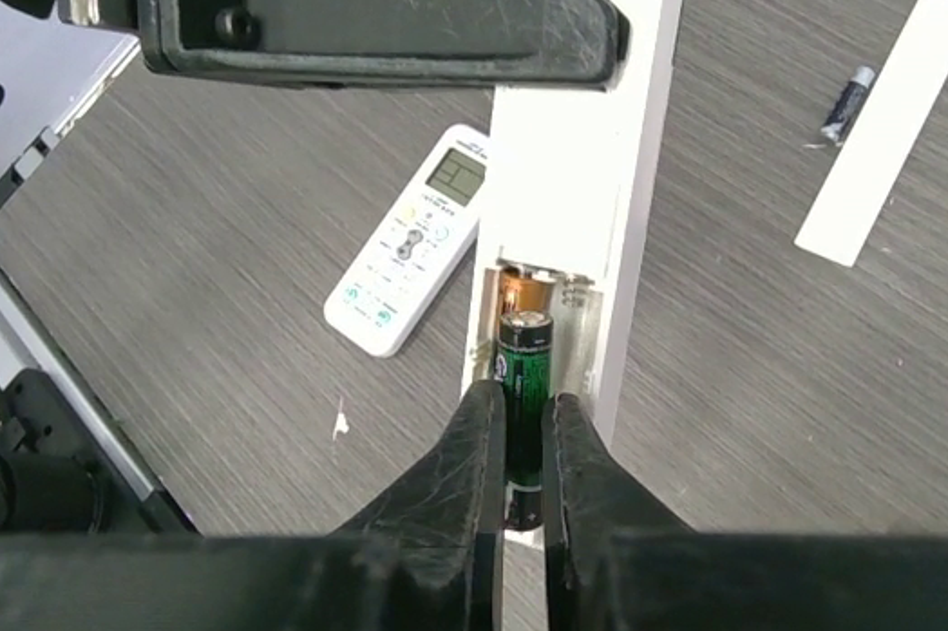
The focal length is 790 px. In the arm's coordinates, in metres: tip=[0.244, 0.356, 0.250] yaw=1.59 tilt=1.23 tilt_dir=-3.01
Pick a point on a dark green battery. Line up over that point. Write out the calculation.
Dark green battery: pixel (523, 366)
Where the gripper would land: (684, 512)
Error right in the image ~ 0.003 m
Error up in the image ~ 0.004 m
Image right, in the arm's axes = (cos(yaw), sin(yaw)) = (cos(1.59), sin(1.59)) = (-0.019, 1.000)
Image up, in the arm's axes = (-sin(yaw), cos(yaw)) = (-1.000, -0.019)
Move = error right * image right + error up * image up = 0.003 * (-0.019, 1.000) + 0.004 * (-1.000, -0.019) = (-0.004, 0.003) m
Goal = tip + move = (0.244, 0.356) + (-0.004, 0.003) = (0.240, 0.359) m
Distance to move = sqrt((-0.004)**2 + 0.003**2) = 0.005 m
Already lined up (within 0.02 m)? 0.005 < 0.02, so yes
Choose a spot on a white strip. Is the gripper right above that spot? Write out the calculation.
White strip: pixel (889, 125)
Where the gripper would land: (684, 512)
Error right in the image ~ 0.111 m
Error up in the image ~ 0.182 m
Image right, in the arm's axes = (cos(yaw), sin(yaw)) = (cos(1.59), sin(1.59)) = (-0.019, 1.000)
Image up, in the arm's axes = (-sin(yaw), cos(yaw)) = (-1.000, -0.019)
Move = error right * image right + error up * image up = 0.111 * (-0.019, 1.000) + 0.182 * (-1.000, -0.019) = (-0.184, 0.108) m
Goal = tip + move = (0.244, 0.356) + (-0.184, 0.108) = (0.060, 0.464) m
Distance to move = sqrt((-0.184)**2 + 0.108**2) = 0.213 m
Lined up (within 0.02 m)? 0.213 >= 0.02, so no
